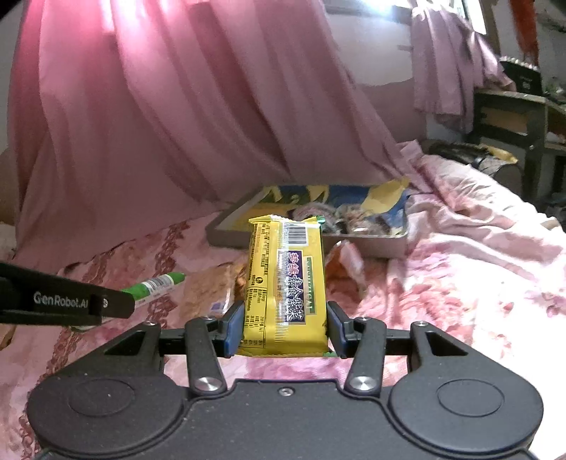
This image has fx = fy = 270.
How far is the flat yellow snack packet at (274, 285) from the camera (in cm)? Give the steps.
Actual span ≈ 4.3 cm
Endpoints: (246, 285), (324, 285)
Apparent span = 324 − 246 = 78 px
Distance from the camera = focal length × actual span / apparent span = 270 × 4.3 / 78 = 14.9 cm
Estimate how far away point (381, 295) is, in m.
0.331
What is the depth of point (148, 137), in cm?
58.9
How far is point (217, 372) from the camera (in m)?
0.062
